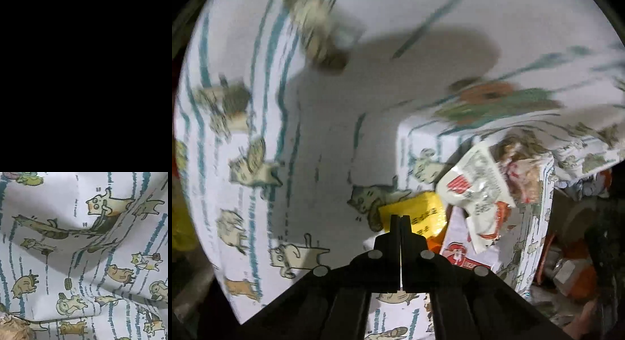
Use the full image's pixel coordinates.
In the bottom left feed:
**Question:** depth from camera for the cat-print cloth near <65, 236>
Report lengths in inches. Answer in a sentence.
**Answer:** The cat-print cloth near <65, 236> appears at a camera distance of 7.0 inches.

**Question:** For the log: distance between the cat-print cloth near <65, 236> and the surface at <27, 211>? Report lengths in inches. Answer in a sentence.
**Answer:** Measured point to point, the cat-print cloth near <65, 236> and the surface at <27, 211> are 1.8 inches apart.

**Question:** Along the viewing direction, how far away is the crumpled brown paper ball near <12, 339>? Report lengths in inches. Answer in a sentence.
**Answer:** The camera depth at the crumpled brown paper ball near <12, 339> is 7.2 inches.

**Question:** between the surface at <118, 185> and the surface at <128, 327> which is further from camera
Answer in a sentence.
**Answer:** Comparing how far the surface at <118, 185> and the surface at <128, 327> are from the camera, the farther is the surface at <128, 327>.

